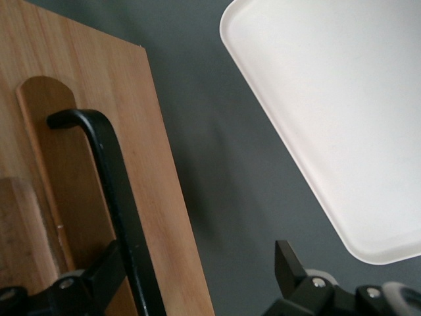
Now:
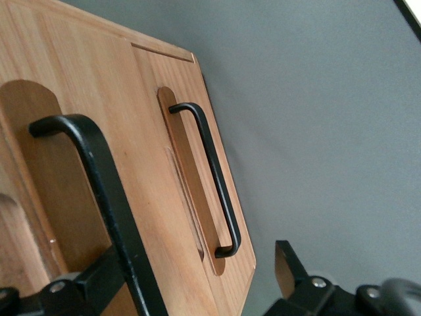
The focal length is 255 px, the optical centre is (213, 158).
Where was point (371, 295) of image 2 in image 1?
on the gripper
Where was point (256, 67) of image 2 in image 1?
hidden
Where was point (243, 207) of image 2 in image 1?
hidden
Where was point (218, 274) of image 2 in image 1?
hidden
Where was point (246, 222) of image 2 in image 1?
hidden
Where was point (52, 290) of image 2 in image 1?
on the gripper
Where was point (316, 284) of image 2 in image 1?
on the gripper
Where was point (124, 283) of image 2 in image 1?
on the gripper
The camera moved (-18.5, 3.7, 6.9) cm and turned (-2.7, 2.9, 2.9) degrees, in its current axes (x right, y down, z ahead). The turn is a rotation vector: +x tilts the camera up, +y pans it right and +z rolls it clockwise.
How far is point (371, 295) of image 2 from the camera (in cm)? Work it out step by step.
In image 1: it moves with the camera, so can't triangulate
Depth ≈ 8.7 cm
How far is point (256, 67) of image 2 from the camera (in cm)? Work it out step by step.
In image 1: hidden, so can't triangulate
Depth ≈ 34.2 cm
